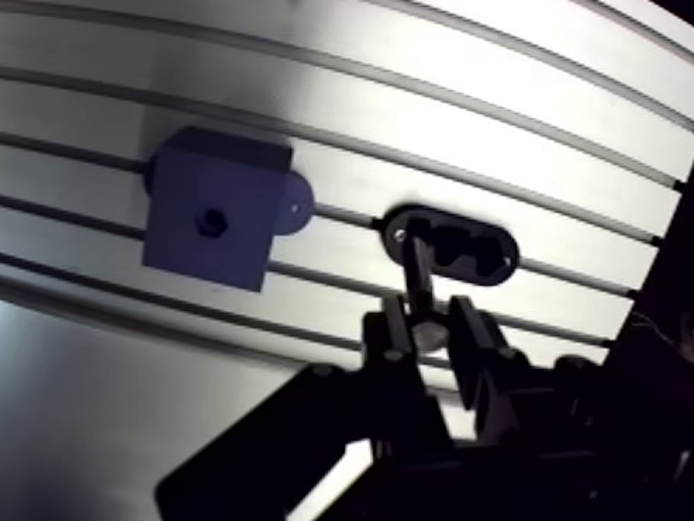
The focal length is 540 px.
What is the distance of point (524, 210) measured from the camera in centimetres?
37.8

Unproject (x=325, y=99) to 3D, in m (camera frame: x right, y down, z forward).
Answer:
(-0.013, -0.104, 0.340)

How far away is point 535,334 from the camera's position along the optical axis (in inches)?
16.74

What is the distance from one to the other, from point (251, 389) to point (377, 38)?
0.910 ft

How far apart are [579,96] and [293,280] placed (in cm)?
24.6

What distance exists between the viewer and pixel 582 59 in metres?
0.334

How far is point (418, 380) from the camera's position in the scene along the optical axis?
12.6cm

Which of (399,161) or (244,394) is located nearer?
(399,161)

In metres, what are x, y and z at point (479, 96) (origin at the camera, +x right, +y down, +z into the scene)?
(0.089, -0.110, 0.343)

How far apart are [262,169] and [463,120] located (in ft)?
0.479

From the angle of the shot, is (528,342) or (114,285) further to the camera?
(528,342)

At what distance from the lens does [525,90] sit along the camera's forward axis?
0.342m

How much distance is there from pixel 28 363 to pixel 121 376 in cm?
8.9

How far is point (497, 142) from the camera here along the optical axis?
0.357 m

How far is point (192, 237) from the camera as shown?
299 millimetres

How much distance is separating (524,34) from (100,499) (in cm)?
55.5

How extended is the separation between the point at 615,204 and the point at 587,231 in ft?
0.103

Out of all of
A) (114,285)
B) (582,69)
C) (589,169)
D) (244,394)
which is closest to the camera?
(582,69)

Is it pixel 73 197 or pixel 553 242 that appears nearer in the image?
pixel 73 197

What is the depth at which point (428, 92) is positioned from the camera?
0.349m

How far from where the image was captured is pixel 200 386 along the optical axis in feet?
1.356

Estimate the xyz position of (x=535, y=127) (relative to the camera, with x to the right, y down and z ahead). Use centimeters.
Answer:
(13.5, -9.5, 36.0)

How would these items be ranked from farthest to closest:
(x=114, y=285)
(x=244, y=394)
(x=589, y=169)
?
(x=244, y=394) → (x=114, y=285) → (x=589, y=169)
